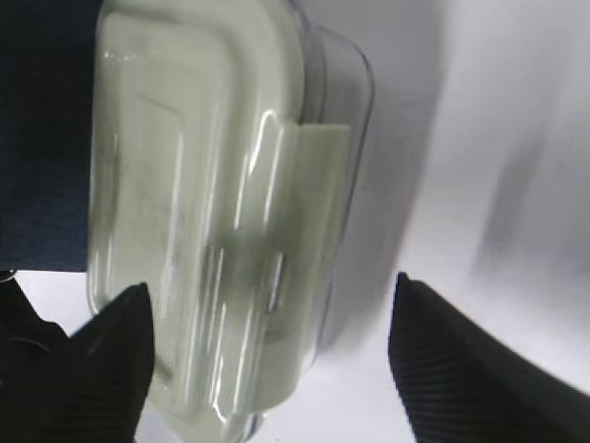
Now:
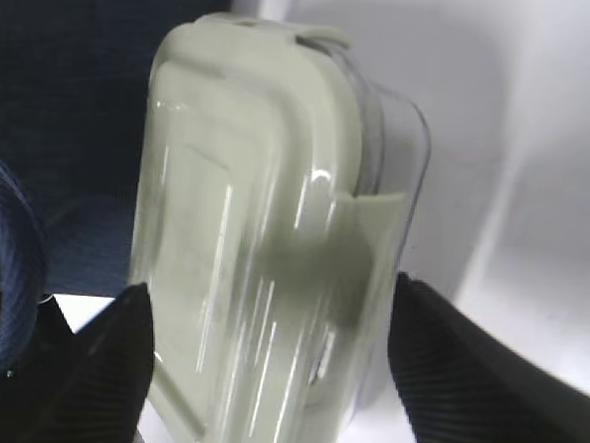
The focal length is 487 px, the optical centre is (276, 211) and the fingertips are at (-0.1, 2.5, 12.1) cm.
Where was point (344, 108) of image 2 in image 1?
[286, 39]
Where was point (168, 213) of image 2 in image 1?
[123, 167]
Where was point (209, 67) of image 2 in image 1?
[155, 12]
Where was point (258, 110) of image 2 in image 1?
[204, 48]
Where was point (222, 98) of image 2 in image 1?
[172, 43]
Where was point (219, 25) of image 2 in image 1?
out of view
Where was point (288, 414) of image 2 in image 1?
[250, 347]
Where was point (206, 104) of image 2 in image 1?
[154, 50]
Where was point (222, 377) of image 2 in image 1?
[185, 321]
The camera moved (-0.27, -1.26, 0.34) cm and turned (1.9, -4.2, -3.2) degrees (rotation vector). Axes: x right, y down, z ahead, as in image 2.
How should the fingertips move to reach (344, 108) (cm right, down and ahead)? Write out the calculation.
In image 1: (286, 39)
Lens distortion: small
Without the rotation = (286, 39) rotated by (-1.9, 4.2, 3.2) degrees = (331, 58)
Disparity in y = 58 - 108 = -50 px
Pixels from centre = 58 - 211 = -153 px
Depth = (focal length × move down - pixels from centre × move ahead) / disparity = (487 × (-1.26) - (-153) × 0.34) / (-50) = (-613.62 - (-52.02)) / (-50) = -561.6 / (-50) = 11.2 cm
Right of the camera = (x - centre x) × depth / focal length = (344 - 276) × 11.2 / 487 = 1.6 cm
Down from the camera = (y - centre y) × depth / focal length = (108 - 211) × 11.2 / 487 = -2.4 cm
Offset = (right, down, depth) - fingertips = (1.6, -2.4, 11.2) - (-0.1, 2.5, 12.1) = (1.7, -4.9, -0.9) cm
Between the fingers? no
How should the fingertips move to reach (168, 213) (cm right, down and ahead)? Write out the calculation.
In image 1: (123, 167)
Lens distortion: small
Without the rotation = (123, 167) rotated by (-1.9, 4.2, 3.2) degrees = (164, 177)
Disparity in y = 177 - 213 = -36 px
Pixels from centre = 177 - 211 = -34 px
Depth = (focal length × move down - pixels from centre × move ahead) / disparity = (487 × (-1.26) - (-34) × 0.34) / (-36) = (-613.62 - (-11.56)) / (-36) = -602.06 / (-36) = 16.7 cm
Right of the camera = (x - centre x) × depth / focal length = (168 - 276) × 16.7 / 487 = -3.7 cm
Down from the camera = (y - centre y) × depth / focal length = (213 - 211) × 16.7 / 487 = 0.1 cm
Offset = (right, down, depth) - fingertips = (-3.7, 0.1, 16.7) - (-0.1, 2.5, 12.1) = (-3.6, -2.4, 4.6) cm
Between the fingers? no
